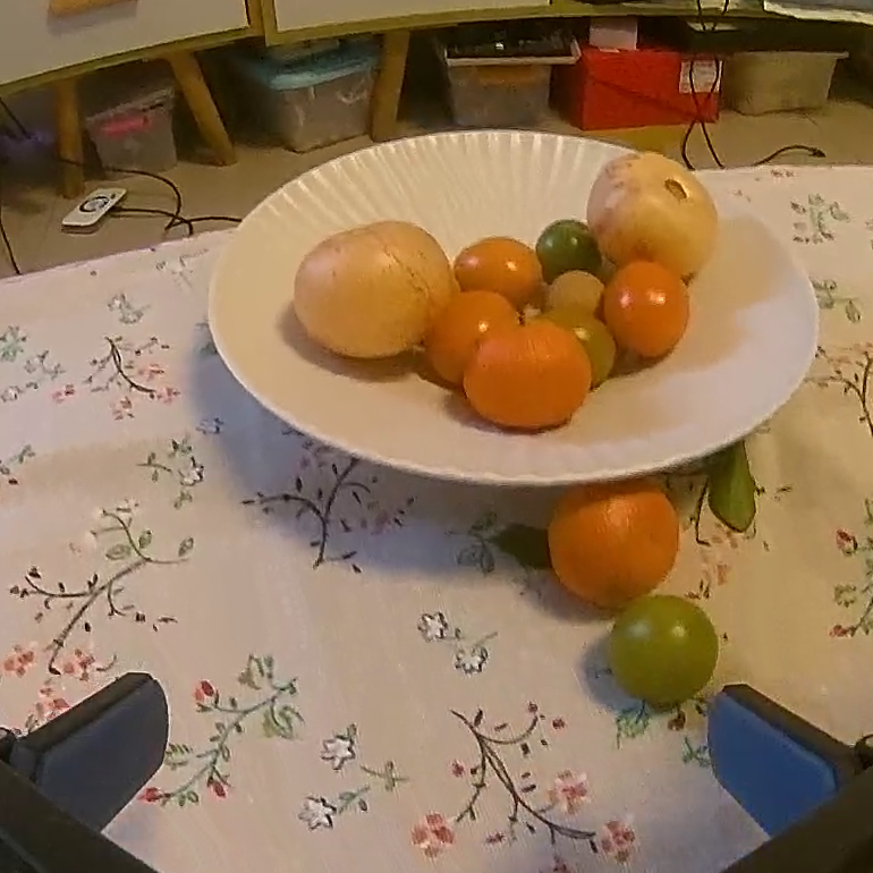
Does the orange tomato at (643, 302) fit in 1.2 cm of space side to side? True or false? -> False.
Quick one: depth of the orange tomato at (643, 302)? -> 27.1 cm.
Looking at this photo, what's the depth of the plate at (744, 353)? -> 26.6 cm.
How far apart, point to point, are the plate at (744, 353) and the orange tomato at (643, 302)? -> 3.8 cm.
